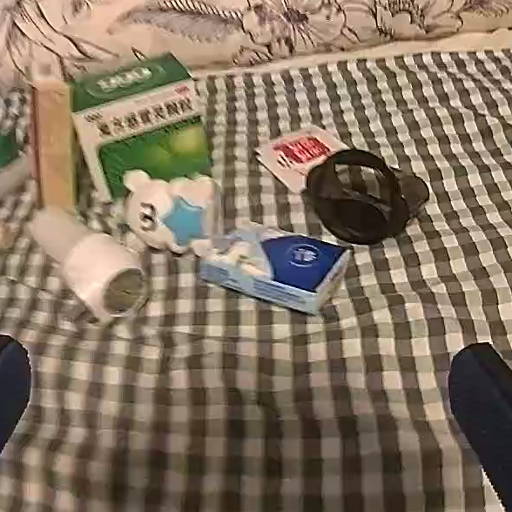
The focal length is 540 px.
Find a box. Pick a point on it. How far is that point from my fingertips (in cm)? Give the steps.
Where the fingertips would meet: at (246, 340), depth ≈ 12.9 cm
Box: at (138, 115), depth ≈ 37.0 cm
Ahead = object depth - fingertip depth = 37.0 - 12.9 = 24.1 cm
Right of the fingertips ≈ -7.4 cm
Down from the fingertips ≈ -9.0 cm
Distance = √(ahead² + right² + down²) = √(24.1² + (-7.4)² + (-9.0)²) = 26.8 cm
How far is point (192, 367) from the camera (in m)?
0.273
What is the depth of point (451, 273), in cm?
30.0
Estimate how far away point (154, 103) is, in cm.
37.1
